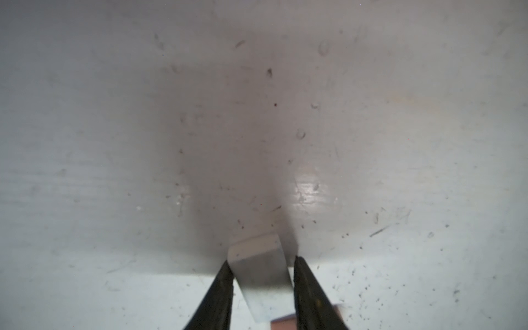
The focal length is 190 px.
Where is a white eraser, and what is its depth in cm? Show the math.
Location: (255, 257)
Opposite edges: (239, 287), (288, 270)
Span in pixels = √((288 − 239)² + (287 − 270)²) = 52 px
True span ≈ 2.4 cm
Depth = focal length × true span / span in pixels = 190 × 2.4 / 52 = 8.8 cm
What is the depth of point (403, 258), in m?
0.10
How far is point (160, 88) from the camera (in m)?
0.06
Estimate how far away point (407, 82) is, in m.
0.07
